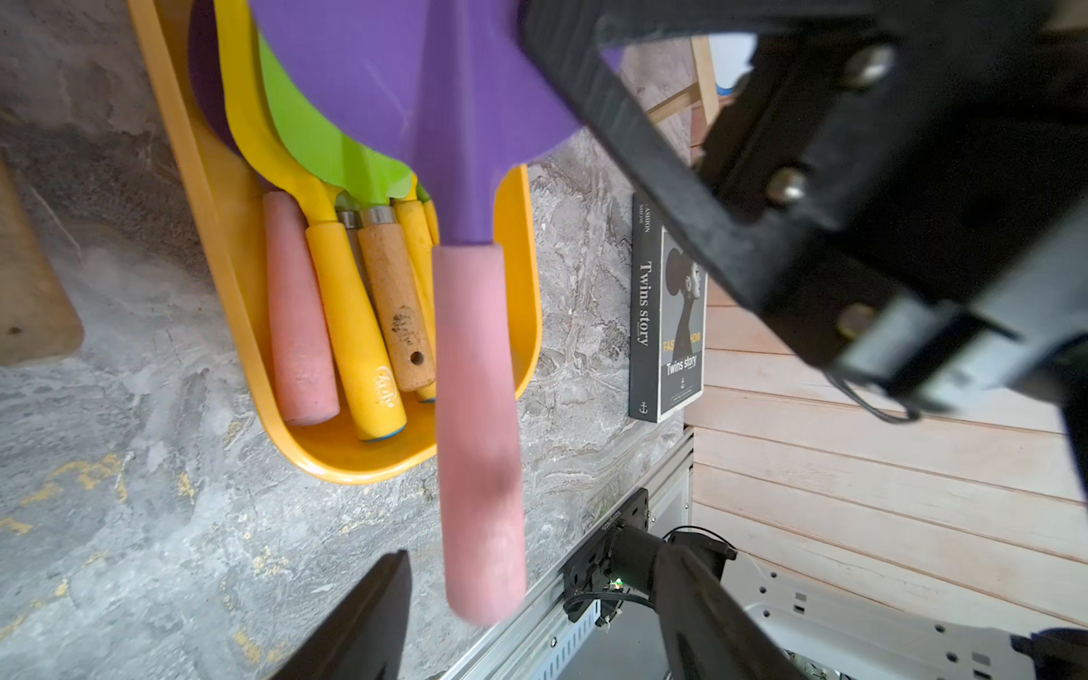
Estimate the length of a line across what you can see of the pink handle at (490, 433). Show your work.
Real size ~ 1.9 cm
Edges: (437, 437), (519, 432)
Size in pixels = sqrt((519 - 437)**2 + (437 - 432)**2) = 82 px
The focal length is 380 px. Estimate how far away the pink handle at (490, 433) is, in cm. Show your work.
Distance from the camera = focal length * real size / size in pixels = 380 * 1.9 / 82 = 8.8 cm
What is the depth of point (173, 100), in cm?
11.3
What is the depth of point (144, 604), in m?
0.166
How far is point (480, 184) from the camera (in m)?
0.073
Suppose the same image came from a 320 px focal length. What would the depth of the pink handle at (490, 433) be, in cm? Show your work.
Distance from the camera = focal length * real size / size in pixels = 320 * 1.9 / 82 = 7.4 cm
